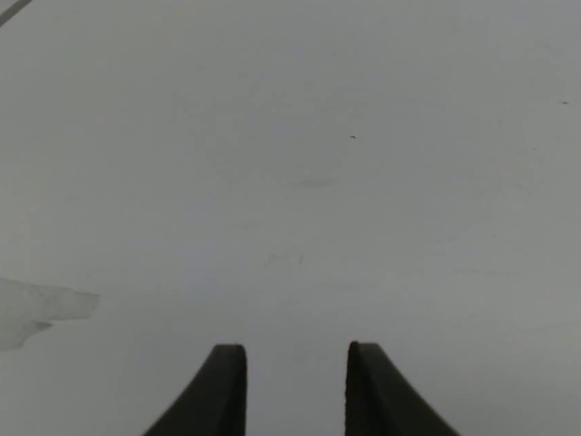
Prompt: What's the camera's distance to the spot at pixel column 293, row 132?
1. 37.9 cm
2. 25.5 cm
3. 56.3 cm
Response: 1

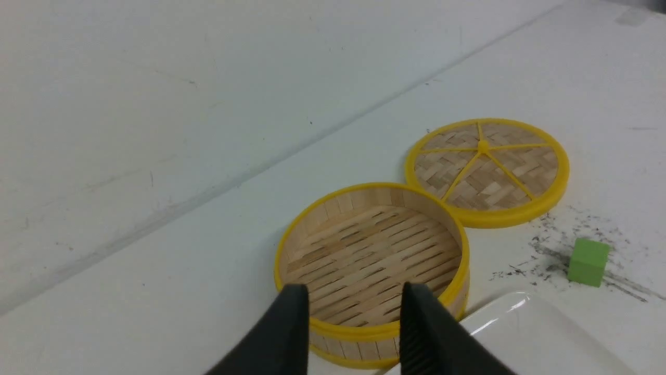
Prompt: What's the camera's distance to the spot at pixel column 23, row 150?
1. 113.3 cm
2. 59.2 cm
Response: 2

